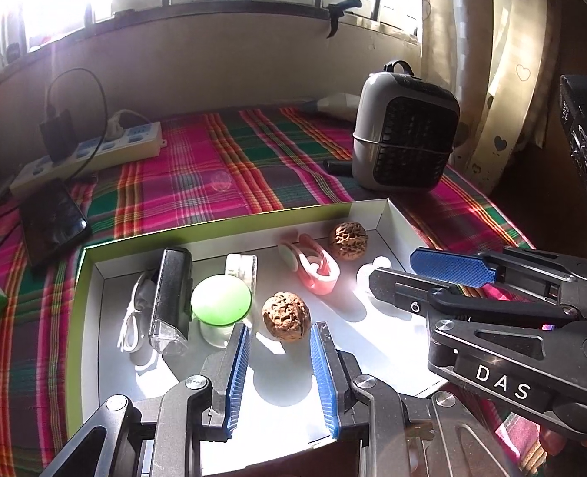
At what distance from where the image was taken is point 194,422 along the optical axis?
0.185 feet

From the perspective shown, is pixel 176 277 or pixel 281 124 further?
pixel 281 124

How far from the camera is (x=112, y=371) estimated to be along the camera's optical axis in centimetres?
12.2

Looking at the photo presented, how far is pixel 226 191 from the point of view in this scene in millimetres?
260

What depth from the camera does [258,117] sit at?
430 millimetres

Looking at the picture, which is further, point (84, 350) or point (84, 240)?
point (84, 240)

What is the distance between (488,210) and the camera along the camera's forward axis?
1.037 feet

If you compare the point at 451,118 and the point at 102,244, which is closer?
the point at 102,244

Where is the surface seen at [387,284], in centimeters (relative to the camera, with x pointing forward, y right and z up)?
(13.5, 5.1, -2.4)

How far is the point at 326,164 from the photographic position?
0.312 meters

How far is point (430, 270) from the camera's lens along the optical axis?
15.7 centimetres

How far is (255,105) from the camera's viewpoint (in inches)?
18.64

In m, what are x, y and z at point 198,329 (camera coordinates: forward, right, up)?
(0.154, -0.060, -0.056)

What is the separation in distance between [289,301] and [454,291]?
9.0 cm

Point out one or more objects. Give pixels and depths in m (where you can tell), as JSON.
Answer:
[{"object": "pink clip", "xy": [316, 265], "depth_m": 0.181}, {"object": "white cable", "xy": [133, 314]}, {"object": "green-topped mushroom lamp", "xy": [221, 302], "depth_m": 0.137}, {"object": "dark phone", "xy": [53, 221], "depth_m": 0.197}, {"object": "power strip", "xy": [105, 154], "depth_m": 0.274}]

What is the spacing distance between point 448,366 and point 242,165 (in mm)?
284

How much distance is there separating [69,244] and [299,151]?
29.2 cm
